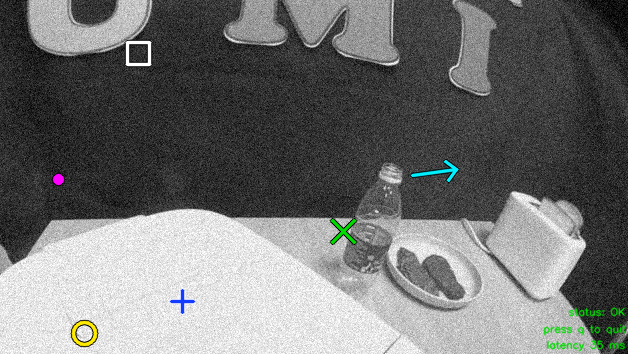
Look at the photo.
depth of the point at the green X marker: 65 centimetres
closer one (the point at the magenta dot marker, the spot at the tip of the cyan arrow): the point at the magenta dot marker
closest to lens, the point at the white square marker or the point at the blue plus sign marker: the point at the blue plus sign marker
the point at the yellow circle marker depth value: 13 centimetres
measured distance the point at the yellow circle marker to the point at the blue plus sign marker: 7 centimetres
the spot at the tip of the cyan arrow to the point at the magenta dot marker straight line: 99 centimetres
